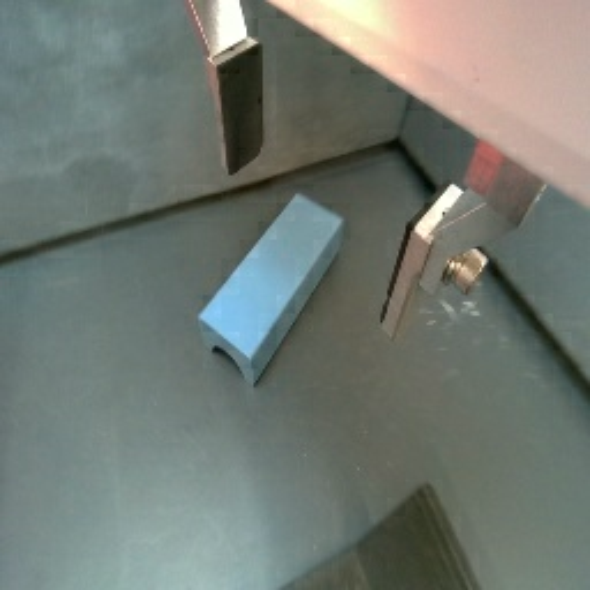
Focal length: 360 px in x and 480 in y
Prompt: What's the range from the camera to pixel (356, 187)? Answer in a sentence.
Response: I'd estimate 294 millimeters.

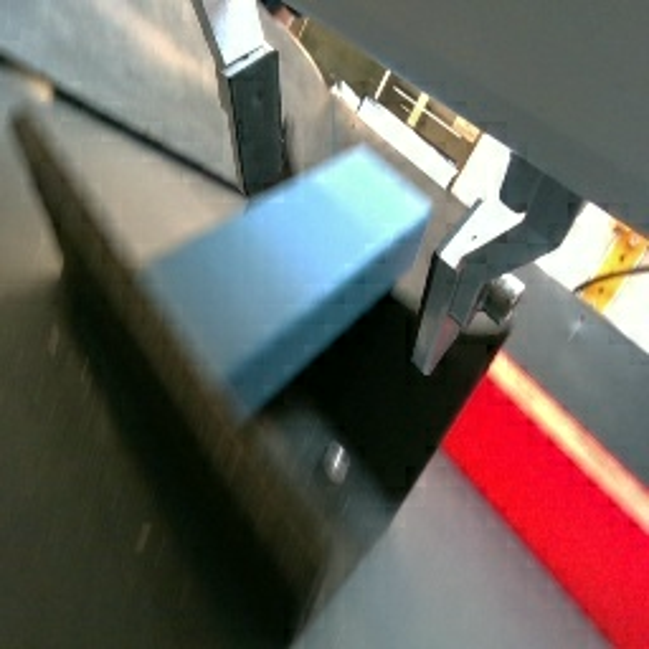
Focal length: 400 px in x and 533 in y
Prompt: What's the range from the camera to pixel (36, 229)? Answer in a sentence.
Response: I'd estimate 144 millimeters.

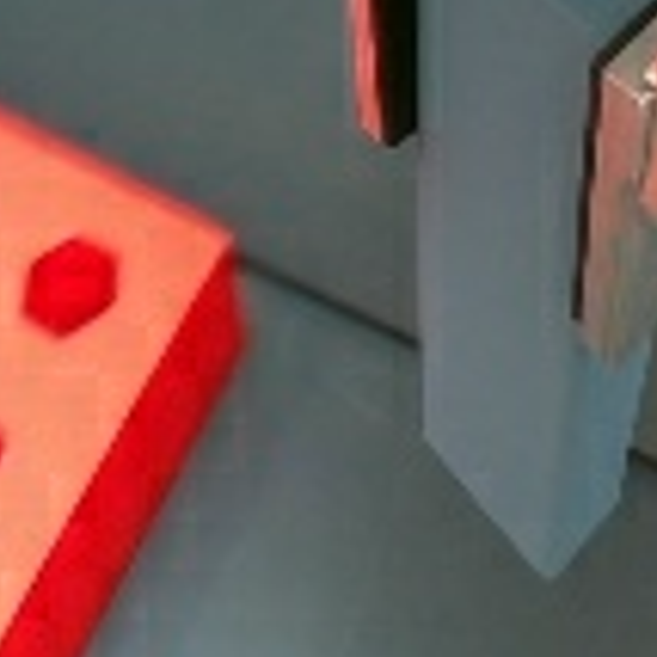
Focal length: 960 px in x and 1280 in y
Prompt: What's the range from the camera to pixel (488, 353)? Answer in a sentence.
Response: I'd estimate 166 millimeters.

